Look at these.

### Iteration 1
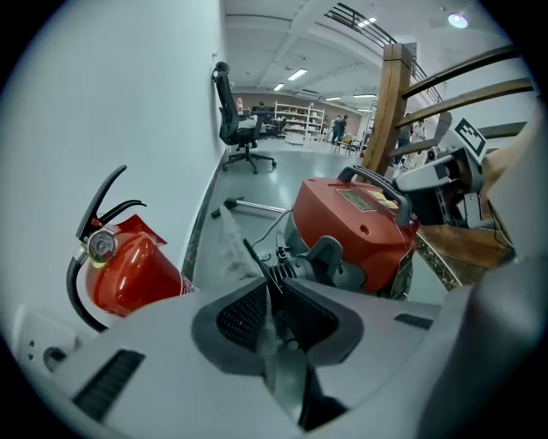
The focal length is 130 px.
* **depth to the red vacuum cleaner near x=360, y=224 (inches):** 5
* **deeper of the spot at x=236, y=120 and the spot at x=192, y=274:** spot at x=236, y=120
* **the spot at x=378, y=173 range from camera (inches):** 31

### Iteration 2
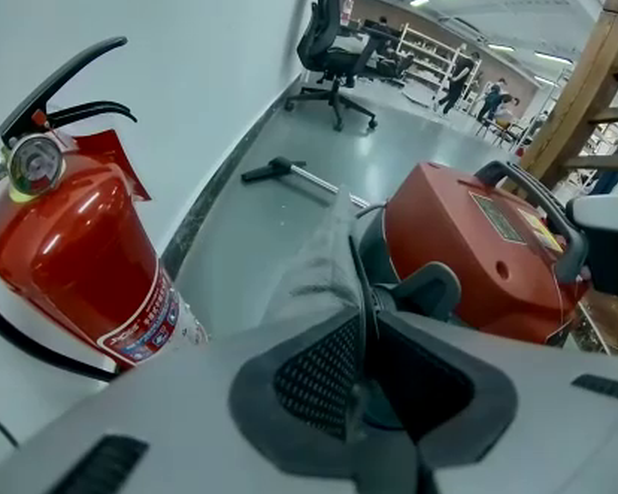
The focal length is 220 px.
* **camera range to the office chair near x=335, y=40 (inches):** 36
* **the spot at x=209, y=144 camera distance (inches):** 23

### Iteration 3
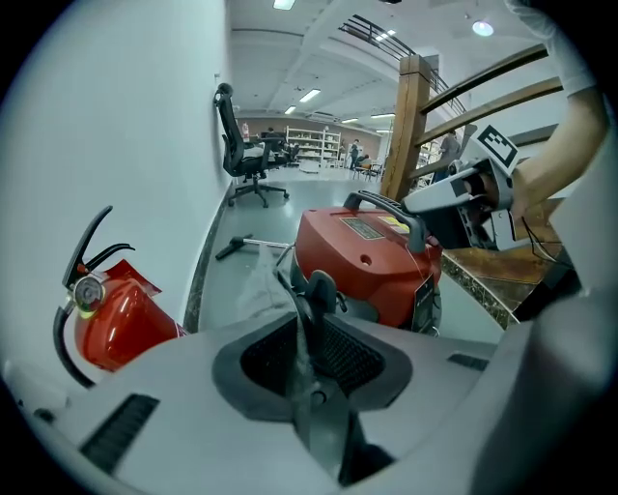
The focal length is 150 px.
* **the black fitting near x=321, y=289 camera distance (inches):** 5
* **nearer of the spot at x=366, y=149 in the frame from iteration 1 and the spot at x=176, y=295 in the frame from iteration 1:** spot at x=176, y=295 in the frame from iteration 1

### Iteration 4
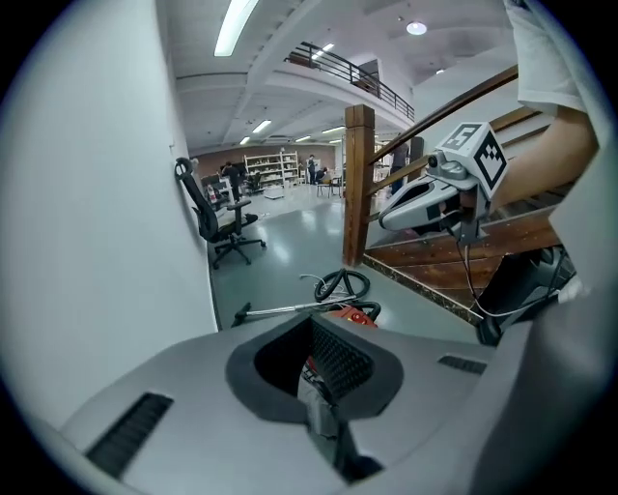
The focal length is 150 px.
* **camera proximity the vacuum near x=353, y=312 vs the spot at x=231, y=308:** vacuum near x=353, y=312
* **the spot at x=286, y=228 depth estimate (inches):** 89
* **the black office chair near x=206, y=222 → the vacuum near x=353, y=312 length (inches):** 55
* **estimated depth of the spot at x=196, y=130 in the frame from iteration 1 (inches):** 26
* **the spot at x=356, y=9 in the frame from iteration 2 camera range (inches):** 132
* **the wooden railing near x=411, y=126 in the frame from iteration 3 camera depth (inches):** 24
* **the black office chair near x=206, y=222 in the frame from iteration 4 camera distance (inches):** 47
